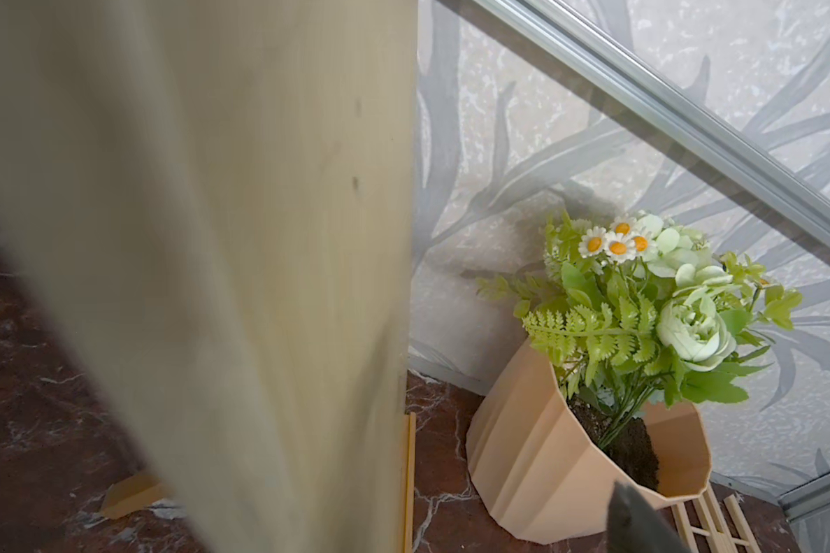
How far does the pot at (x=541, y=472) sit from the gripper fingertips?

36.3cm

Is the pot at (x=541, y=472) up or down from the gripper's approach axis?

down

